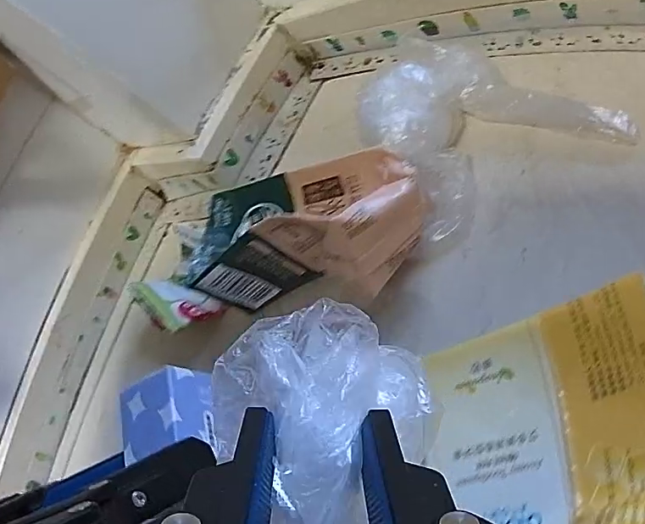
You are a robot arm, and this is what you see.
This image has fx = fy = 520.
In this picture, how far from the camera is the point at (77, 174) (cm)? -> 34.9
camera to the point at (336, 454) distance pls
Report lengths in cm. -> 10.8
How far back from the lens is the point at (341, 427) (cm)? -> 11.2
